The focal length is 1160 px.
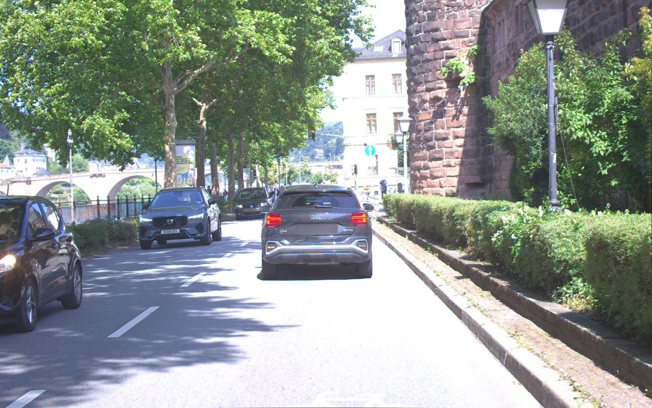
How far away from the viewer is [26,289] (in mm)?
12577

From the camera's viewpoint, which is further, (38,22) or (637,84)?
(38,22)

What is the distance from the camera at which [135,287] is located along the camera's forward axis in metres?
17.8

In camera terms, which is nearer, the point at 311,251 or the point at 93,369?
the point at 93,369

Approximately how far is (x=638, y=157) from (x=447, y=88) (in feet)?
90.3

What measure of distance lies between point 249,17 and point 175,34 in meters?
3.18

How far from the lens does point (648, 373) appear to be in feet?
24.0

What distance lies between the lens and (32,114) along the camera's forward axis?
183 feet

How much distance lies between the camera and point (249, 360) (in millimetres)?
10183

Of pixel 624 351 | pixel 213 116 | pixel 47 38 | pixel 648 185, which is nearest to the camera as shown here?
pixel 624 351

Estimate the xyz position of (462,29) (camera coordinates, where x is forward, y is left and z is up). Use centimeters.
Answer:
(5089, -607, 738)

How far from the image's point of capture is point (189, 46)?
47207 millimetres

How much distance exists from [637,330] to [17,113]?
165ft

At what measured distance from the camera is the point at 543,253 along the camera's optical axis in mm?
11824

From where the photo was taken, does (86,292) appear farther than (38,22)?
No

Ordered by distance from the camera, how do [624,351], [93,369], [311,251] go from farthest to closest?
[311,251]
[93,369]
[624,351]

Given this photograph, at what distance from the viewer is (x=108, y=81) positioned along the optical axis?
50007 millimetres

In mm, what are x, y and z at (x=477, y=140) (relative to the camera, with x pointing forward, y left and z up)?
(50738, -6711, 2562)

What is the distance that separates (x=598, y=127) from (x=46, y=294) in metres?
14.8

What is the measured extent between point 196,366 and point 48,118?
139 feet

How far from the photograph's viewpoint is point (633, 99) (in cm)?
2376

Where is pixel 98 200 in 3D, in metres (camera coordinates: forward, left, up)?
(50.44, 9.75, -0.04)

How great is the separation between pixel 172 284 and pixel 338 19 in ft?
128
